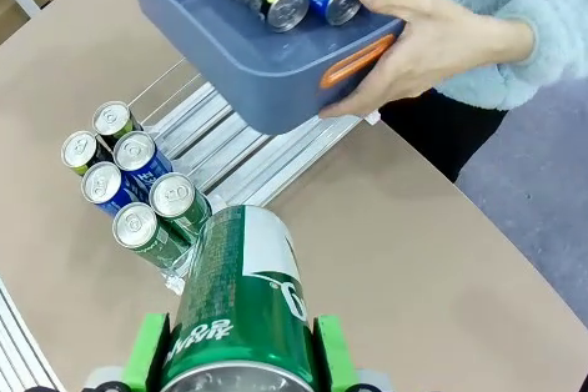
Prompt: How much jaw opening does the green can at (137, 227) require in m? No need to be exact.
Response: 0.05 m

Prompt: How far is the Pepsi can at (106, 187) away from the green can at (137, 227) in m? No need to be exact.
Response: 0.07 m

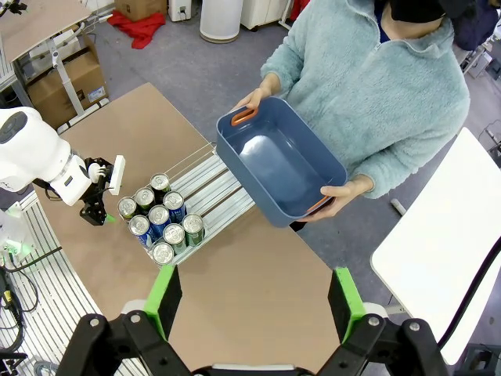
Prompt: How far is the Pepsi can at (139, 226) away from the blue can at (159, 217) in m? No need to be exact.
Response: 0.05 m

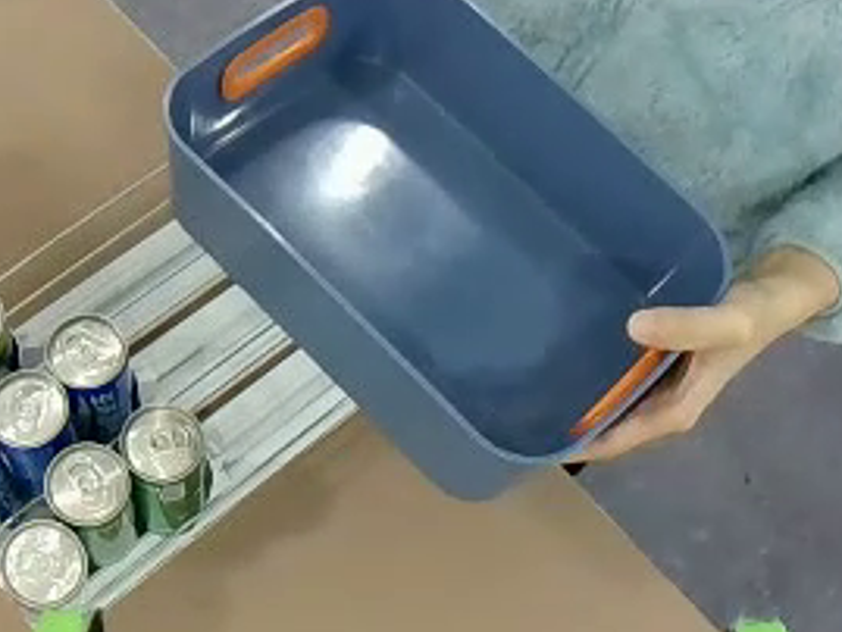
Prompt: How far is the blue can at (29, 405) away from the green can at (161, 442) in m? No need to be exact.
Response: 0.09 m

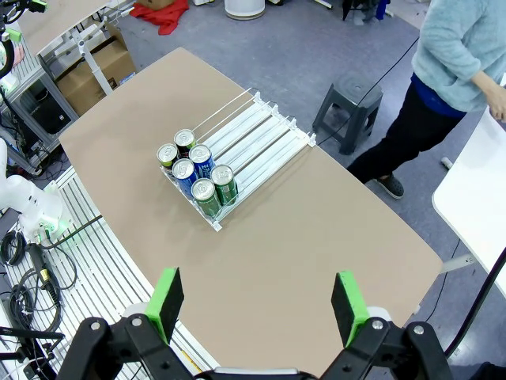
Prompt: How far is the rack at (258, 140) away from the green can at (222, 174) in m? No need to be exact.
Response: 0.24 m

